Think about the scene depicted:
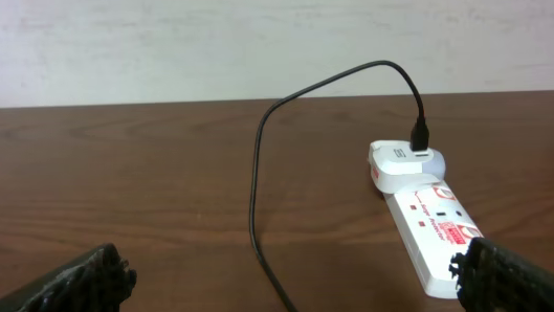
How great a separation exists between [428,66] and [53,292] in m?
0.64

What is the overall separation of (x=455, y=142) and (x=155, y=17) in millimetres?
488

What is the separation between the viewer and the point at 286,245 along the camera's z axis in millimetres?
319

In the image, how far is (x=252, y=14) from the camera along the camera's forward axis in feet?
1.76

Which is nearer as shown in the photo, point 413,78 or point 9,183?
point 9,183

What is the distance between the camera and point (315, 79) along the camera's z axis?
0.60 meters

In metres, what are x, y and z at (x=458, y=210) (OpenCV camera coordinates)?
(0.170, 0.051, 0.313)

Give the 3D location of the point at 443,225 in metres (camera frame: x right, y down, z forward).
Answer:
(0.148, 0.062, 0.297)

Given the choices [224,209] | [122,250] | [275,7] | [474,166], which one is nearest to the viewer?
[122,250]

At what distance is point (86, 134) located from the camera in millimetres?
532

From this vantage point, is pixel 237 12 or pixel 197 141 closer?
pixel 197 141

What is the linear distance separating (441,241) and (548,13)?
512mm

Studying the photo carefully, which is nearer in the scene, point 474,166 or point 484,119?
point 474,166

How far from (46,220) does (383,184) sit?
1.173 ft

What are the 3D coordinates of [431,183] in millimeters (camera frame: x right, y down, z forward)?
(158, 28, 342)

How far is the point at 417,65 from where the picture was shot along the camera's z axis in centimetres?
59.0

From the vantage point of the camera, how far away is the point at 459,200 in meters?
0.36

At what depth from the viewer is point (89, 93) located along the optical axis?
0.60 metres

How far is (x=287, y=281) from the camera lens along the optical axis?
0.28 metres

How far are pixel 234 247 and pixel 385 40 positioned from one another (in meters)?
0.44

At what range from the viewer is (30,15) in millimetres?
534

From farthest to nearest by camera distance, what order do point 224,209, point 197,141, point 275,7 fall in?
point 275,7 > point 197,141 > point 224,209

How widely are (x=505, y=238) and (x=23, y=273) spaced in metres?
0.44
